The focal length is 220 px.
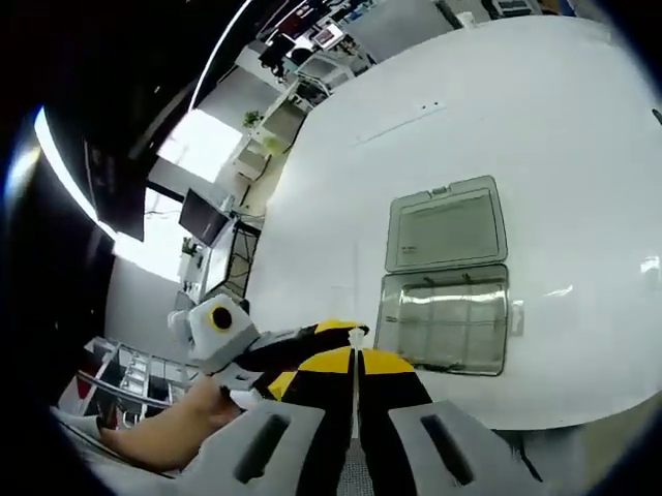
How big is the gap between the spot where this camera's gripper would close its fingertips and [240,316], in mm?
140

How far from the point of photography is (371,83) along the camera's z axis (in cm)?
68.5

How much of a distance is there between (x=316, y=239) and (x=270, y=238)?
28.7 cm

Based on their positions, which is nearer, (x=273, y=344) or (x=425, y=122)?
(x=273, y=344)

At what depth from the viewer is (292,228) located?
631mm

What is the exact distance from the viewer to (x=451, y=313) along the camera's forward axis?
0.815 ft

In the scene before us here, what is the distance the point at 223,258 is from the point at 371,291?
2.153 feet

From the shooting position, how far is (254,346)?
0.193m

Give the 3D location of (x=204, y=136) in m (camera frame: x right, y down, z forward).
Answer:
(-3.078, -2.447, 3.427)

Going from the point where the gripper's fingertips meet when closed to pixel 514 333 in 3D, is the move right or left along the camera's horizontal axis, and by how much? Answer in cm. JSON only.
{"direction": "right", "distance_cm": 14.9}

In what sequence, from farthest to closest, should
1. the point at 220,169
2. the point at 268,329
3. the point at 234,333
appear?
the point at 220,169 → the point at 268,329 → the point at 234,333

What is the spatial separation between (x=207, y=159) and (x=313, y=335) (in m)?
4.836

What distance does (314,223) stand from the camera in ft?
1.810

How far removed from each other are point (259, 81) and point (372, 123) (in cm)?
595.4

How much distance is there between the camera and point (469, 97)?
13.02 inches

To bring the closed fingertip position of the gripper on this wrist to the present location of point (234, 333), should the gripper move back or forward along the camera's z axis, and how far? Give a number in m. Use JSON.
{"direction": "forward", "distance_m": 0.055}

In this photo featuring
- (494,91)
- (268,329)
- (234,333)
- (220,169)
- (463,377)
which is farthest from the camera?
(220,169)

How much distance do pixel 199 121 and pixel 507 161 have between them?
5365 mm

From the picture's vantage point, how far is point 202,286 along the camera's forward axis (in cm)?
162.5

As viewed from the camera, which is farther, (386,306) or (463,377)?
(386,306)

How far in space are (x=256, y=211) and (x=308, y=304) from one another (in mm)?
3346

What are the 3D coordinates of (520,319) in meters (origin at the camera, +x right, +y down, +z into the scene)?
(0.167, 0.067, 0.155)

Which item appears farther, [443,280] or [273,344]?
[443,280]

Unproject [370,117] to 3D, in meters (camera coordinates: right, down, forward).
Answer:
(0.068, -0.404, 0.566)

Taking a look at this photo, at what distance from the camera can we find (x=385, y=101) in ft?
1.801

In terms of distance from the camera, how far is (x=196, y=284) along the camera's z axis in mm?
1914

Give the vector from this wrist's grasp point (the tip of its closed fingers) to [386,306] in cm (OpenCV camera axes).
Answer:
(4.0, 1.9, 15.5)
